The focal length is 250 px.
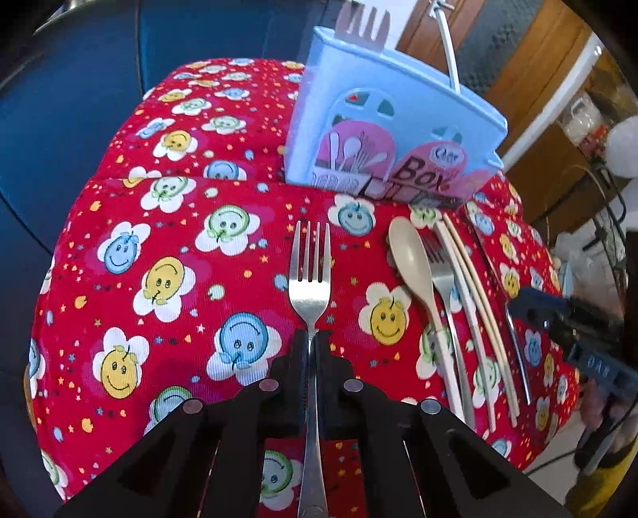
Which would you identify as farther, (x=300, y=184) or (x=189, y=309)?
(x=300, y=184)

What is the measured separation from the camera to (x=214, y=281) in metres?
0.13

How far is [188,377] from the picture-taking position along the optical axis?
0.344ft

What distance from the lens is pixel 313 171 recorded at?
0.16 m

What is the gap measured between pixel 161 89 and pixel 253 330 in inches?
12.60

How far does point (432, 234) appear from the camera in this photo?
0.18 metres

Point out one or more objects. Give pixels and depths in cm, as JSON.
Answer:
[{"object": "light blue utensil box", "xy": [382, 132], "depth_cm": 13.0}, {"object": "steel fork", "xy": [310, 294], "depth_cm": 13.5}]

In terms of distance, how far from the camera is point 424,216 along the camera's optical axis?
0.19 metres

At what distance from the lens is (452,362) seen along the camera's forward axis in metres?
0.14

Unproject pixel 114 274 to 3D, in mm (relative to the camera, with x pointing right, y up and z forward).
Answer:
(-121, -1, 114)

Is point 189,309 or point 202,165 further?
point 202,165

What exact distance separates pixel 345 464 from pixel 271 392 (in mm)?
74

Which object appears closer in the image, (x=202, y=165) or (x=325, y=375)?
(x=325, y=375)

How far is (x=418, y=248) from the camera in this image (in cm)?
15.8

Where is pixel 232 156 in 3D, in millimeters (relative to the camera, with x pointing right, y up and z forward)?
(-70, 101, 189)

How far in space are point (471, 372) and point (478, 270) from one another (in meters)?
0.09

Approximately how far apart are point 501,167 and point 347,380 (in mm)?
224

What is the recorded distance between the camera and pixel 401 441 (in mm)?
52
